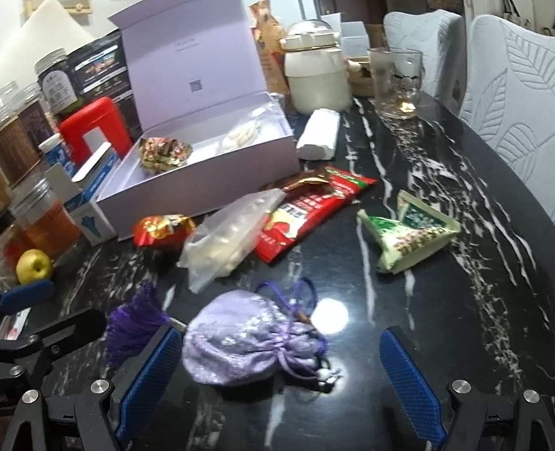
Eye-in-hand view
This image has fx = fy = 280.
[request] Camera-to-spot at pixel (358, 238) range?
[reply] Approximately 8 inches.
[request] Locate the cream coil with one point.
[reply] I don't see the cream coil anywhere in the frame.
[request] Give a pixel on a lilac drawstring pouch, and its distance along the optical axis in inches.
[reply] (237, 343), 5 inches
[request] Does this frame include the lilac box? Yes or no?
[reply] Yes
